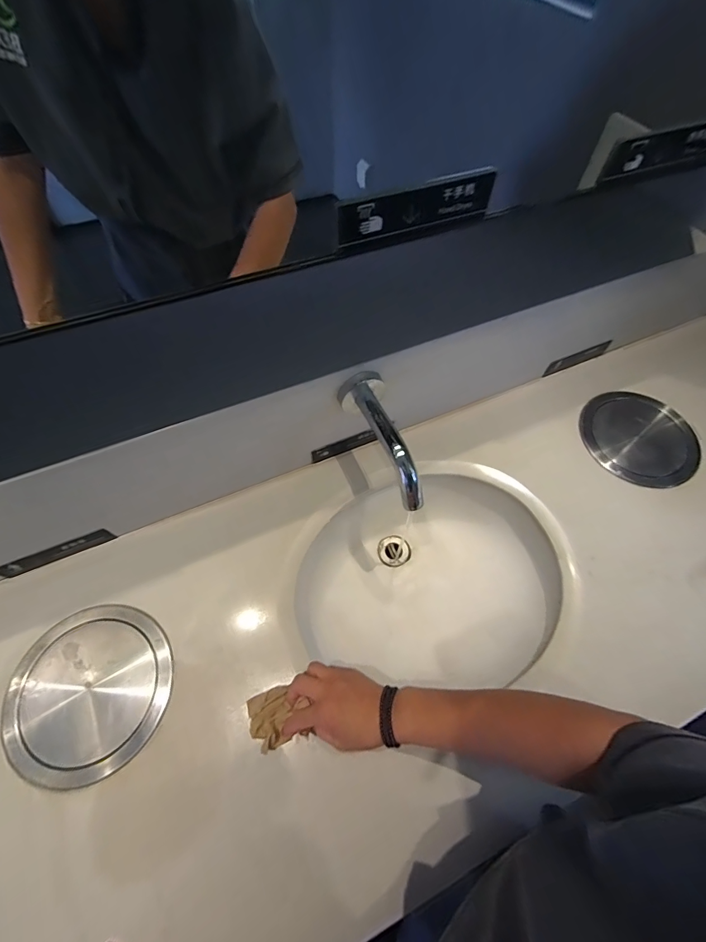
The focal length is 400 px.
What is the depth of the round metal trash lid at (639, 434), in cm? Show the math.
Edge pixels: (582, 440), (698, 440)
Actual size ≈ 20.7 cm
Size in the image = 698 − 582 = 116 px
Distance = focal length × actual size ÷ size in the image = 400 × 20.7 ÷ 116 = 71.4 cm
